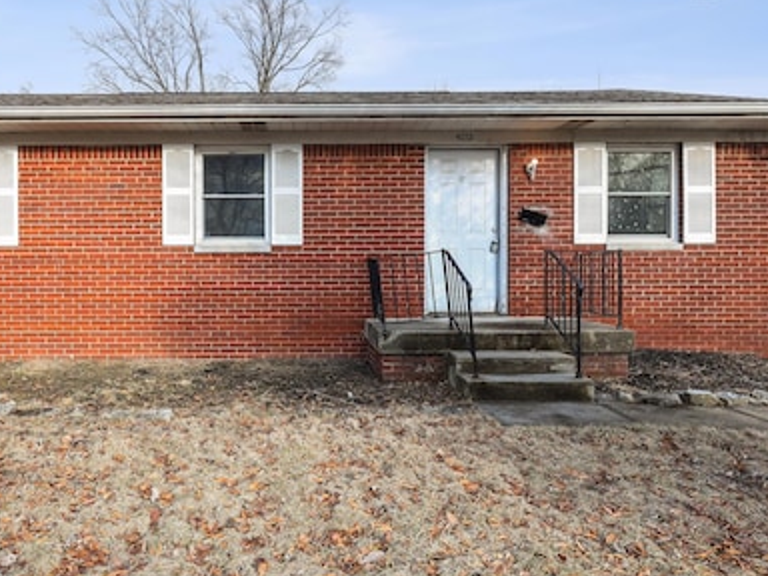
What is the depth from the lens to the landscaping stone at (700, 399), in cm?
546.9
